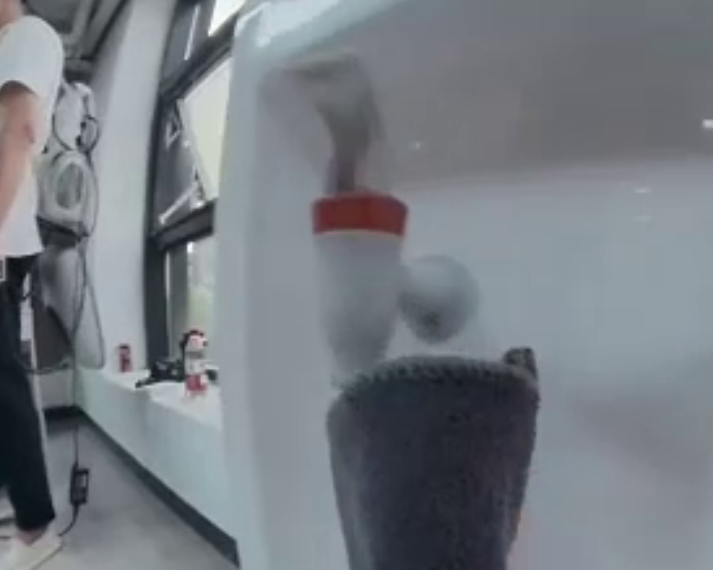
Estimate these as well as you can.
Input: Please verify whether the lens is less than 100 in from the surface at column 160, row 292. Return a boolean.
Output: True
Input: For this image, determine the depth of the surface at column 147, row 285. Roughly is fine.
Output: 82 in
Input: Compared to the surface at column 402, row 467, how much farther from the lens is the surface at column 121, row 251? Roughly is fine.
Output: 77 in
Input: I'd like to know which is nearer the camera: the surface at column 193, row 352 or the cloth at pixel column 433, row 524.
Output: The cloth at pixel column 433, row 524
Input: What's the depth to the surface at column 214, row 560? Roughly is fine.
Output: 35 in
Input: how far away is the surface at column 134, row 558 from the camera in this shot
Roughly is fine.
Output: 35 in
